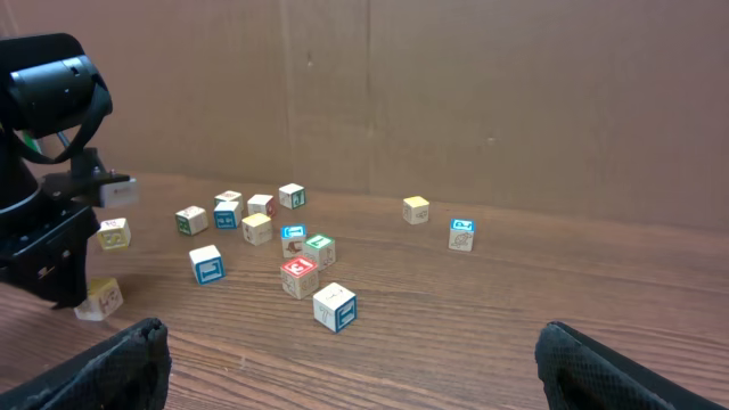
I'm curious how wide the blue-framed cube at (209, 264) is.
3.2 cm
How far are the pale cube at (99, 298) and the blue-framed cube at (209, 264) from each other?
10.7 cm
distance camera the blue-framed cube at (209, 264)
42.0 cm
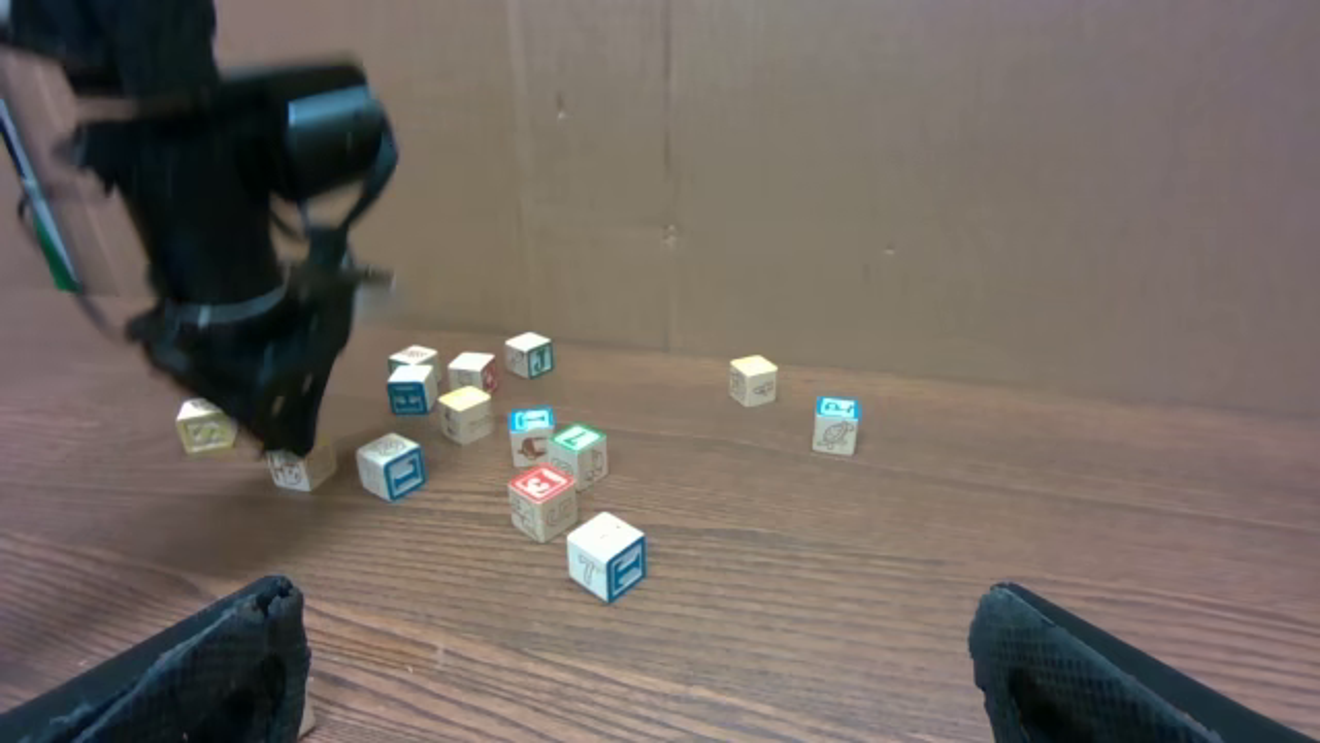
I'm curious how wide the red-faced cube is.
4.1 cm
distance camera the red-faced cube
39.1 cm
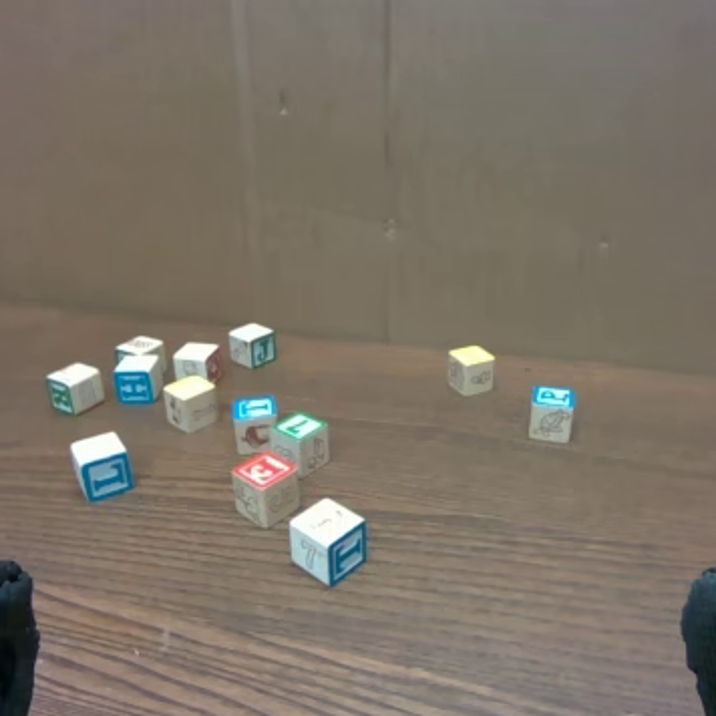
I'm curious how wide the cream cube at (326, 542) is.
4.6 cm
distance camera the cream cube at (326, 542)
34.2 cm
